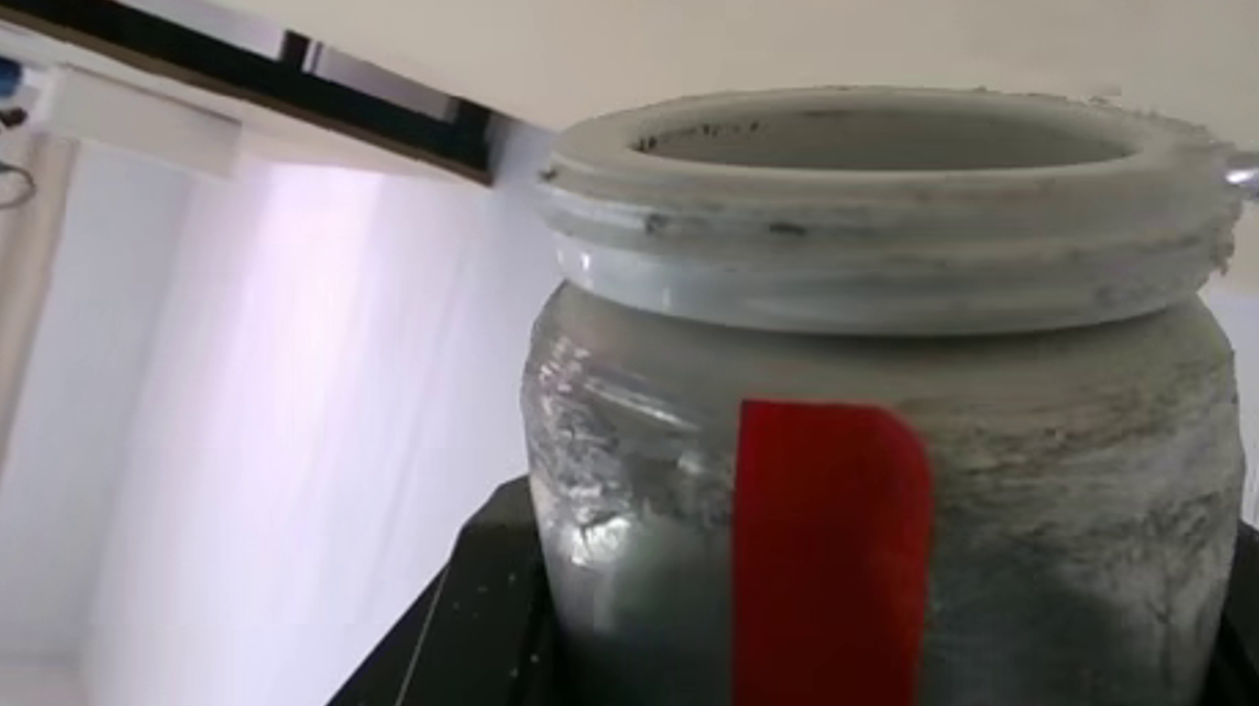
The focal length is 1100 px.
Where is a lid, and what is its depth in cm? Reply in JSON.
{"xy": [815, 210], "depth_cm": 5.5}
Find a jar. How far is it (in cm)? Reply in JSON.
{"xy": [968, 265], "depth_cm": 5.5}
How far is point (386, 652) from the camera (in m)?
0.07
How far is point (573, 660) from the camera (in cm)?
6.9
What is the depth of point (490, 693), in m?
0.06
